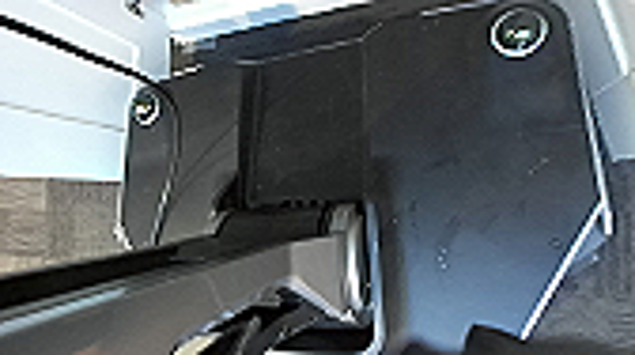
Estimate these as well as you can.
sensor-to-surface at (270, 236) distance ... 13.6 inches.
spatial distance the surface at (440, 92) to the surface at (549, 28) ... 5.2 inches.
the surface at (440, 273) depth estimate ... 14.4 inches.
